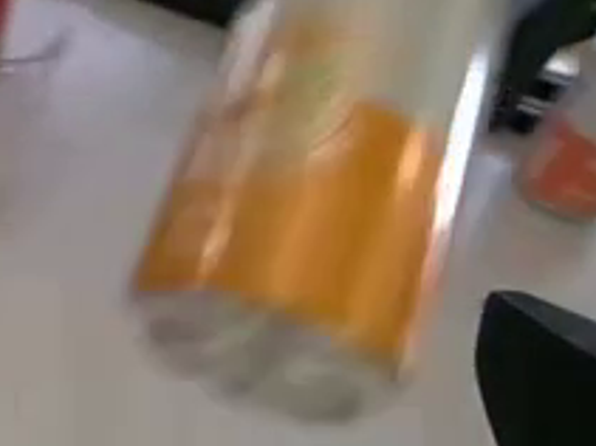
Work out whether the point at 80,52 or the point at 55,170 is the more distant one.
Probably the point at 80,52.
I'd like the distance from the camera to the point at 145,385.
About 40.4 cm from the camera.
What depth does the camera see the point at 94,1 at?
Approximately 61.2 cm.
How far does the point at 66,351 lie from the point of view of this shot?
About 39.8 cm from the camera.
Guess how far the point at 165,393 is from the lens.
Around 40.5 cm.
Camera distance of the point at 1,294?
40.5 cm from the camera.
